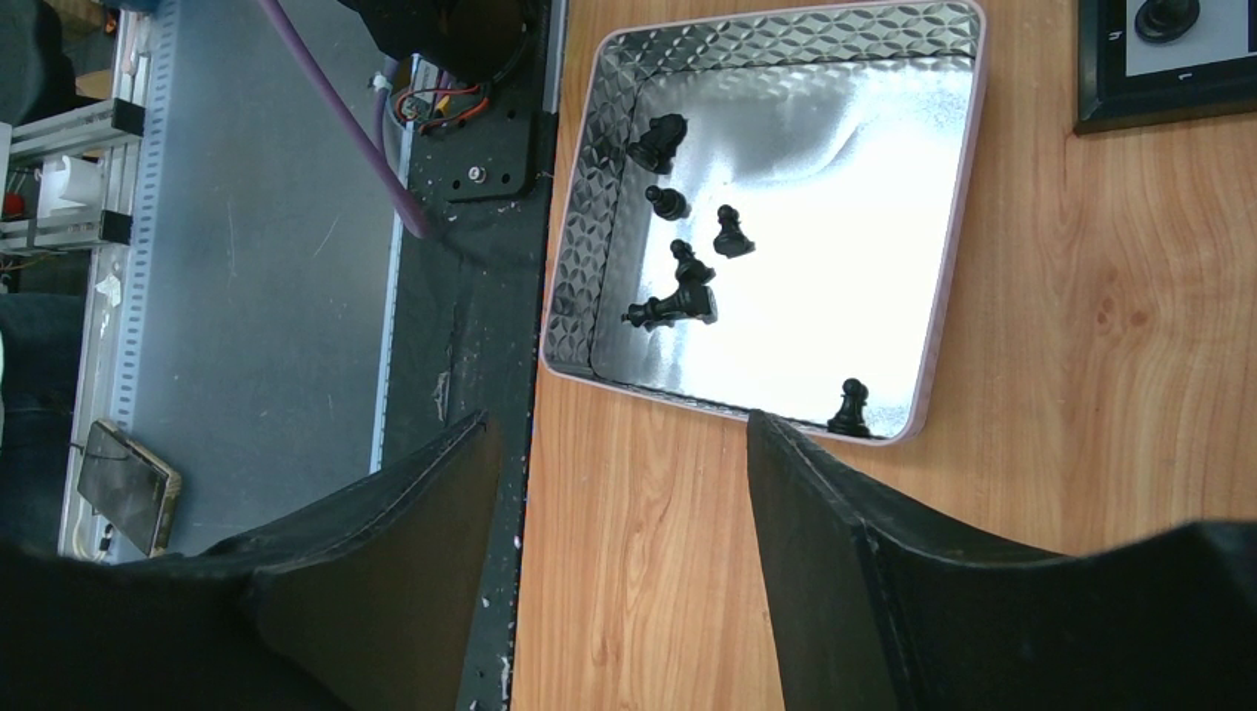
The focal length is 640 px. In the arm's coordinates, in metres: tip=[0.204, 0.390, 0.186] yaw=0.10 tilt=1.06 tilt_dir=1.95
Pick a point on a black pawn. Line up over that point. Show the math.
Black pawn: pixel (848, 411)
Where the gripper would land: (777, 428)
Offset right in the image: about 0.034 m
Offset up in the image: about 0.008 m
Image right, in the arm's axes = (cos(yaw), sin(yaw)) = (cos(0.10), sin(0.10)) = (0.995, 0.100)
Image up, in the arm's axes = (-sin(yaw), cos(yaw)) = (-0.100, 0.995)
Move = offset right * image right + offset up * image up = 0.034 * (0.995, 0.100) + 0.008 * (-0.100, 0.995) = (0.033, 0.011) m
New position = tip + move = (0.204, 0.390) + (0.033, 0.011) = (0.237, 0.401) m
Distance to move = sqrt(0.033^2 + 0.011^2) = 0.035 m
Lined up already (within 0.02 m)? 0.035 >= 0.02, so no
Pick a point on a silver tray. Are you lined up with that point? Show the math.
Silver tray: pixel (826, 95)
Where the gripper would land: (777, 428)
Offset right in the image: about 0.032 m
Offset up in the image: about 0.157 m
Image right, in the arm's axes = (cos(yaw), sin(yaw)) = (cos(0.10), sin(0.10)) = (0.995, 0.100)
Image up, in the arm's axes = (-sin(yaw), cos(yaw)) = (-0.100, 0.995)
Move = offset right * image right + offset up * image up = 0.032 * (0.995, 0.100) + 0.157 * (-0.100, 0.995) = (0.016, 0.159) m
New position = tip + move = (0.204, 0.390) + (0.016, 0.159) = (0.220, 0.549) m
Distance to move = sqrt(0.016^2 + 0.159^2) = 0.160 m
Lined up (within 0.02 m)? 0.160 >= 0.02, so no
